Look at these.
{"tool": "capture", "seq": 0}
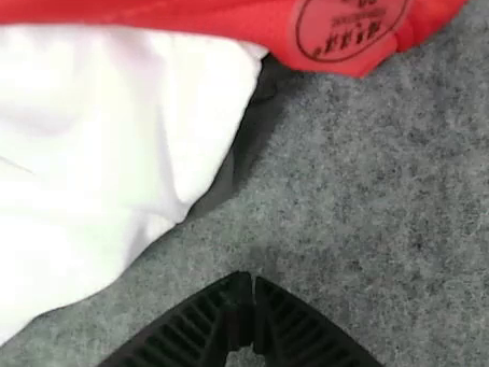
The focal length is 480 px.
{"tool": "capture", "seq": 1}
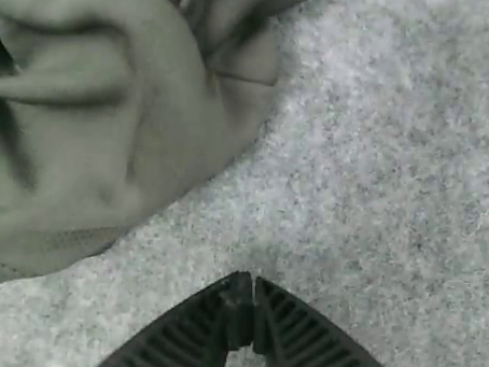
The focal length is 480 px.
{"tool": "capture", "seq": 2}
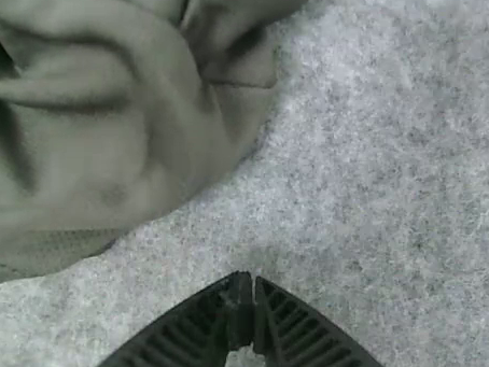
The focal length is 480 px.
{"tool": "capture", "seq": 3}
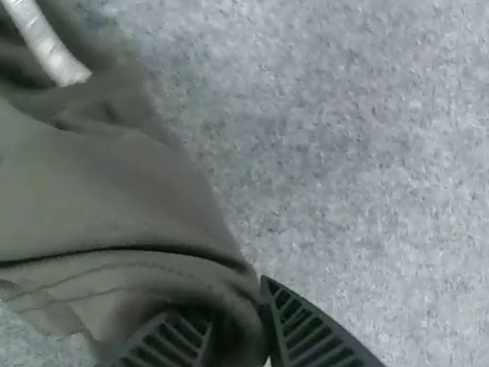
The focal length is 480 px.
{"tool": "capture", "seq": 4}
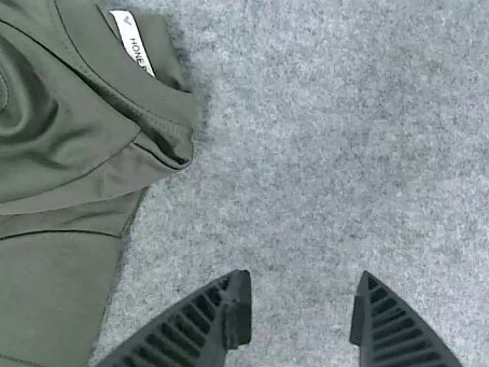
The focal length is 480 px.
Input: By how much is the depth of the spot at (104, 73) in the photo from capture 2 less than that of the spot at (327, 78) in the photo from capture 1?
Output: 1.2 inches
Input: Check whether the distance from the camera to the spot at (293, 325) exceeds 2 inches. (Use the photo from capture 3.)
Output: yes
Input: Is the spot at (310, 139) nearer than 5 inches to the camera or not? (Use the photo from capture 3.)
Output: no
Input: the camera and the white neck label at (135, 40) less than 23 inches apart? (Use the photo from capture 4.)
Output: yes
